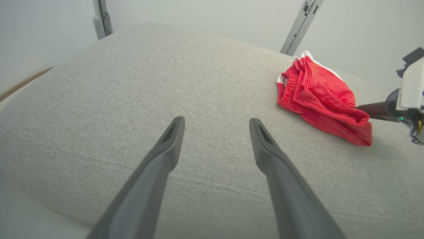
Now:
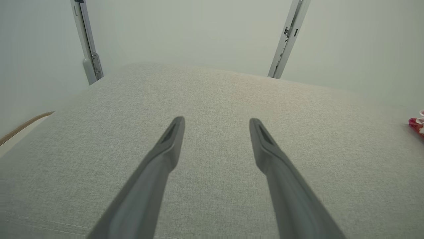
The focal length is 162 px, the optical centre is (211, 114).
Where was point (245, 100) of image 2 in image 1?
[249, 69]
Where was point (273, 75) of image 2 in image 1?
[285, 54]
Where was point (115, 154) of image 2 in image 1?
[121, 99]
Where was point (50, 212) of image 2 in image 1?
[61, 139]
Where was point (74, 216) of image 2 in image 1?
[82, 145]
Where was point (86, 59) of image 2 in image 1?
[97, 17]
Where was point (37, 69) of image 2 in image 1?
[50, 21]
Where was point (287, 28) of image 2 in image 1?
[307, 3]
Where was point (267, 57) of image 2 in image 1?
[281, 33]
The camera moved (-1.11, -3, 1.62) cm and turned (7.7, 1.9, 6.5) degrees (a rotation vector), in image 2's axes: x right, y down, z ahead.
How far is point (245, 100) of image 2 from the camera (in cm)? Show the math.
In image 1: (249, 69)
Lens distortion: small
With the camera's turn undone = (249, 69) rotated by (-7.7, -1.9, -6.5) degrees = (238, 88)
Parallax in y = 88 − 100 = -12 px
Pixels from centre = 88 − 114 = -26 px
Depth = (focal length × move down − pixels from centre × move ahead) ÷ parallax = (162 × (-3) − (-26) × 1.62) ÷ (-12) = (-486 − (-42.12)) ÷ (-12) = -443.88 ÷ (-12) = 37.0 cm
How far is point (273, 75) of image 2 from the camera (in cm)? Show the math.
In image 1: (285, 54)
Lens distortion: small
With the camera's turn undone = (285, 54) rotated by (-7.7, -1.9, -6.5) degrees = (270, 71)
Parallax in y = 71 − 75 = -4 px, too small to triangulate
Estimated depth ≈ 91.6 cm
